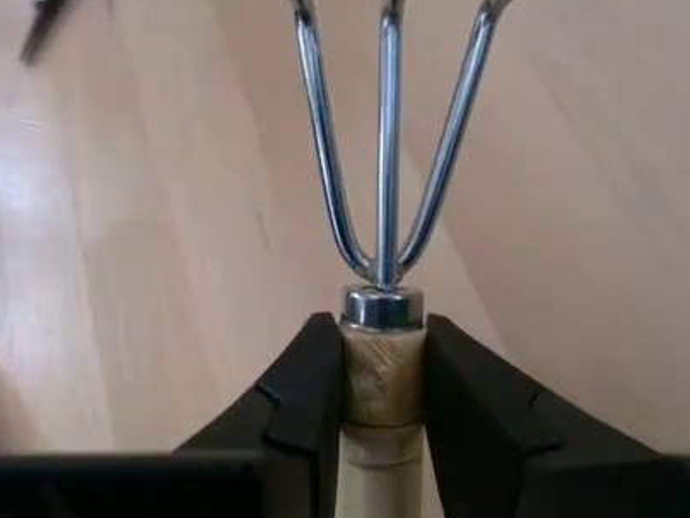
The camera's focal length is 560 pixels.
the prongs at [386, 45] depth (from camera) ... 3.8 inches
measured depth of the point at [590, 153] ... 6.2 inches
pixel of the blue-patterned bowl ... not in this picture
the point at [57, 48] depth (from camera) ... 10.8 inches
